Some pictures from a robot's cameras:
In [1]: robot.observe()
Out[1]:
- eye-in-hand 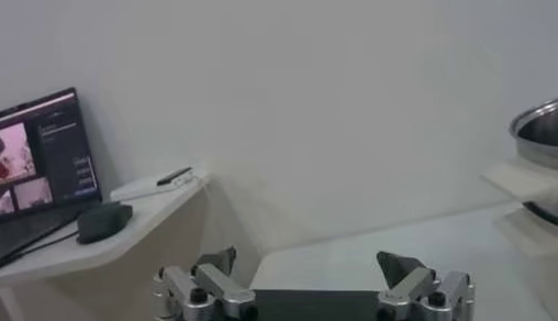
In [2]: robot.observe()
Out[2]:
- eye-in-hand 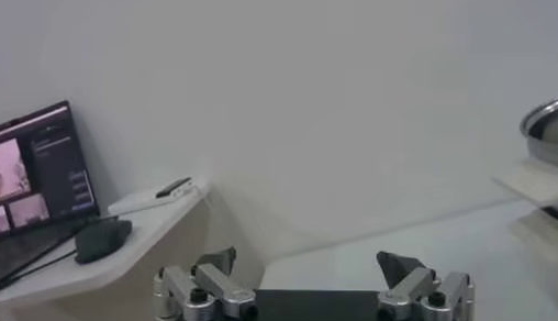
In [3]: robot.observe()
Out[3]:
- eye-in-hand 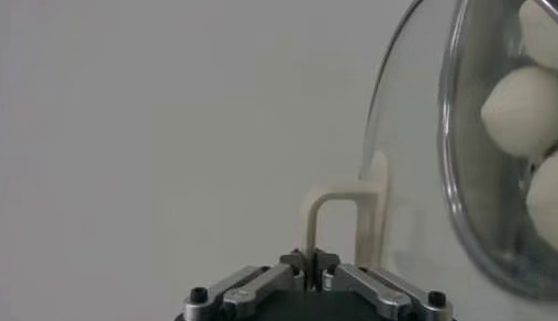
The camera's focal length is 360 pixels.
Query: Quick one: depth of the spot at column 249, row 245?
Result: 23.5 inches
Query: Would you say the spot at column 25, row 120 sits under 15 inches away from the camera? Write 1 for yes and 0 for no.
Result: 0
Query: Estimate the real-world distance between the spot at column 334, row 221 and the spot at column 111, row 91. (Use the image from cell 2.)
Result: 21.1 inches
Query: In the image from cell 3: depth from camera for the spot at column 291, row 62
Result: 22.6 inches
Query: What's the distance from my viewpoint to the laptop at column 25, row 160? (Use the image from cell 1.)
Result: 33.3 inches
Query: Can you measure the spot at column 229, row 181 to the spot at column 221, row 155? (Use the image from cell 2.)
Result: 2.3 inches
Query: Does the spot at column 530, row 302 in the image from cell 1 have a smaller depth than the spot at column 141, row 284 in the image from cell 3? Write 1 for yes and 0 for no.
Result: 1
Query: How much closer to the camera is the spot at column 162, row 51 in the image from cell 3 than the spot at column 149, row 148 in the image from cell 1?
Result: 9.1 inches
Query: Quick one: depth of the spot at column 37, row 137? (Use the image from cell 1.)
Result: 32.7 inches
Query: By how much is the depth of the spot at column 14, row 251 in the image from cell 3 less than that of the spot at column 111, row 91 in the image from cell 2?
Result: 6.1 inches
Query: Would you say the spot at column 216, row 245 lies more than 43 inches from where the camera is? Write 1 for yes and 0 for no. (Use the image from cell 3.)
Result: 0
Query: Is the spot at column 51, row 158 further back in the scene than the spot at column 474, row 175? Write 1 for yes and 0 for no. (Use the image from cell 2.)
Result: 1
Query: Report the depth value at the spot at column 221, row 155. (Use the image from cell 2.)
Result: 29.7 inches
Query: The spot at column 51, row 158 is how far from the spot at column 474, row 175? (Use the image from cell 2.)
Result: 34.4 inches
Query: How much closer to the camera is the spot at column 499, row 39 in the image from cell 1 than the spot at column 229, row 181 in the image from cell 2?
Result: 5.9 inches
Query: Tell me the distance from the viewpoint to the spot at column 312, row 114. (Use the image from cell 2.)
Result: 27.5 inches
